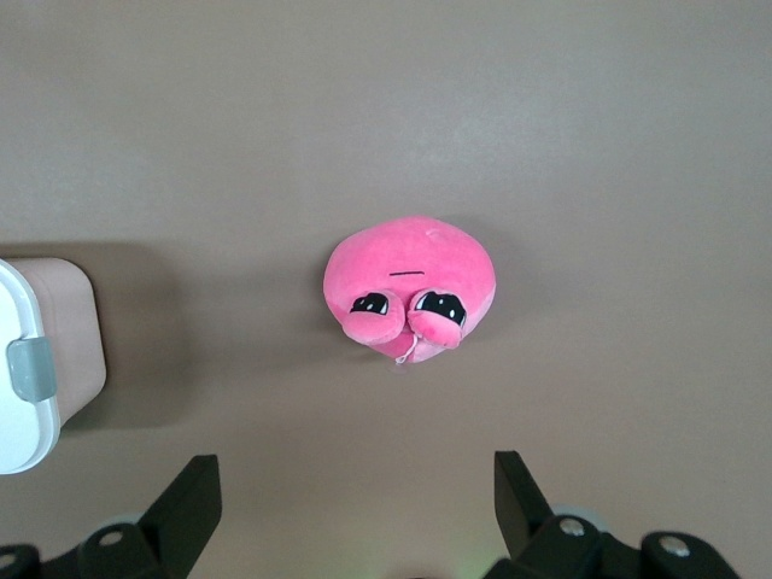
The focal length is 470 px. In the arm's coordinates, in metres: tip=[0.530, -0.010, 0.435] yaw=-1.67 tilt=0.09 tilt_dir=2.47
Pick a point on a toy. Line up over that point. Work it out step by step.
Toy: at (411, 280)
Where the gripper would land: (387, 302)
Error right in the image ≈ 0.023 m
Error up in the image ≈ 0.014 m
Image right, in the arm's axes = (cos(yaw), sin(yaw)) = (cos(-1.67), sin(-1.67)) = (-0.099, -0.995)
Image up, in the arm's axes = (-sin(yaw), cos(yaw)) = (0.995, -0.099)
Move = error right · image right + error up · image up = 0.023 · (-0.099, -0.995) + 0.014 · (0.995, -0.099) = (0.012, -0.024) m
New position = tip + move = (0.530, -0.010) + (0.012, -0.024) = (0.542, -0.034) m
Distance to move = √(0.012² + (-0.024)²) = 0.027 m
Lined up before the move (within 0.02 m)? 0.027 ≥ 0.02, so no
